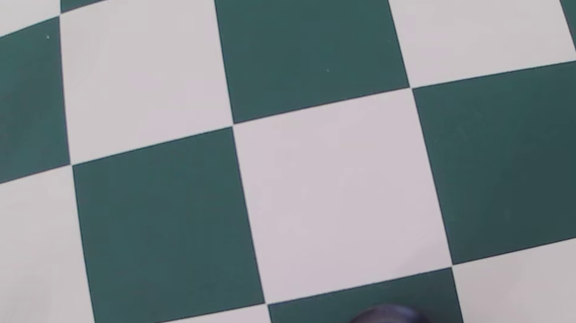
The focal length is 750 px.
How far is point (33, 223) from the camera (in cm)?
14.7
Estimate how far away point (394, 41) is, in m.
0.15
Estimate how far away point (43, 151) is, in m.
0.15
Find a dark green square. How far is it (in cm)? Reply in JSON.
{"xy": [309, 40], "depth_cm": 15.2}
